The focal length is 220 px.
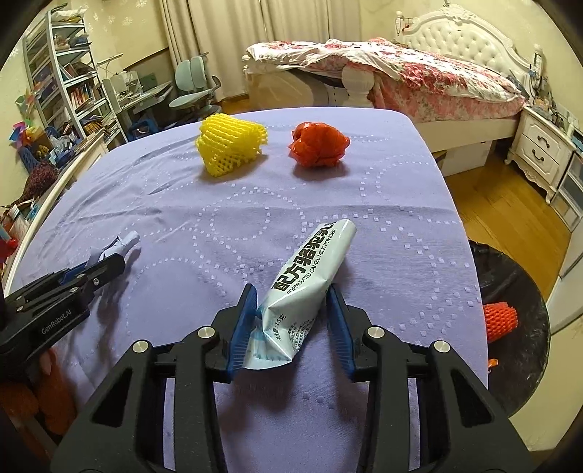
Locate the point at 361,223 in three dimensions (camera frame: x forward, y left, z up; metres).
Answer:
(0.162, -0.051, 0.010)

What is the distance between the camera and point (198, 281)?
150mm

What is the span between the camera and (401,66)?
50.2 cm

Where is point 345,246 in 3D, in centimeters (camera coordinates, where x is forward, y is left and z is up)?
(11.4, -2.7, -0.5)

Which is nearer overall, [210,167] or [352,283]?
[352,283]

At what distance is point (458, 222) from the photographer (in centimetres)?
14.7

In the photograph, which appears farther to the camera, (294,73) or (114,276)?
(294,73)

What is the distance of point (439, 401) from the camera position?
41 mm

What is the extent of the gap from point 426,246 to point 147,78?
9.932 ft

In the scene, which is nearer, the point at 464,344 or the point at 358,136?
the point at 464,344

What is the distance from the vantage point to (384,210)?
167 mm

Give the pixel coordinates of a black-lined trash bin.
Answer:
[521,329]

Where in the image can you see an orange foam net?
[499,320]

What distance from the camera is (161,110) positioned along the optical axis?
201.6cm

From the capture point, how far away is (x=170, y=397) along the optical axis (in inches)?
3.74

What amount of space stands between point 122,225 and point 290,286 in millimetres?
227

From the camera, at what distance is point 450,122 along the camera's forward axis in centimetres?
70.8

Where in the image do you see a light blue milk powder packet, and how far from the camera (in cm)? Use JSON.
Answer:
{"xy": [310, 277], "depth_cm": 10.6}

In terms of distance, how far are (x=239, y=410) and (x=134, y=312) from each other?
0.110 m

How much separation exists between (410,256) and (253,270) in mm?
108
